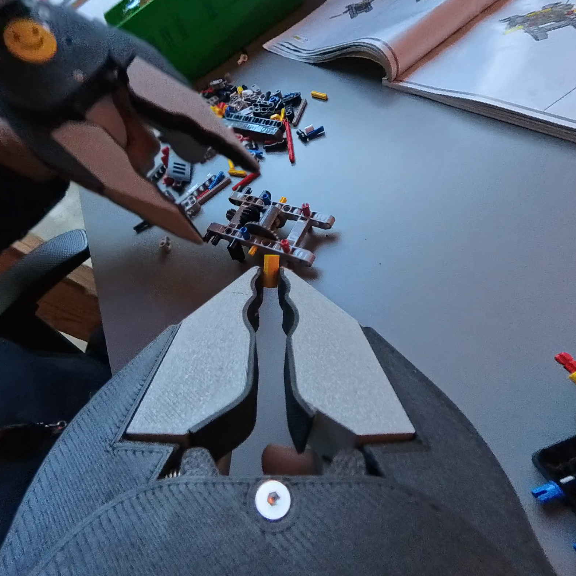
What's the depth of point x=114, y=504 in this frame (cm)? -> 4.6 cm
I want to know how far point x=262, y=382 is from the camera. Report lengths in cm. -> 17.2 cm
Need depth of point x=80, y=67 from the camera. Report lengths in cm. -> 17.3 cm
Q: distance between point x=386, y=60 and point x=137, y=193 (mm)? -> 238 mm
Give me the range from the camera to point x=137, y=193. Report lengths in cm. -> 17.5 cm
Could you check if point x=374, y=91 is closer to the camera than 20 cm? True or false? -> false
